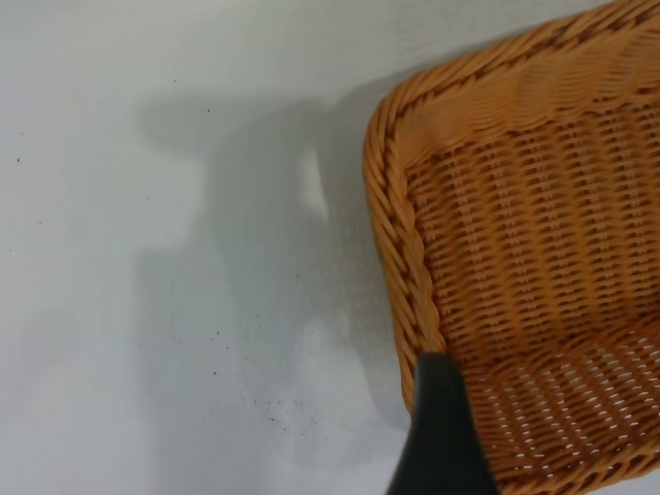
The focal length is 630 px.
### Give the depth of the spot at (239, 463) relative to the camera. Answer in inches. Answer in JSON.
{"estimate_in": 14.5}

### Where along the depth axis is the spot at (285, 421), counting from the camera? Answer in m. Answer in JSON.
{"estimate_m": 0.368}

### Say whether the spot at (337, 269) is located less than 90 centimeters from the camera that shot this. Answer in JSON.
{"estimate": true}

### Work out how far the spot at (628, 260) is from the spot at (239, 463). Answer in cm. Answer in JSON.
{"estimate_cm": 25.6}

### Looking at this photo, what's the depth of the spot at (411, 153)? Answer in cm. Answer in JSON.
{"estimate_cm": 33.4}

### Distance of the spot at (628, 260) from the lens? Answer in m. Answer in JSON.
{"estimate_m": 0.373}

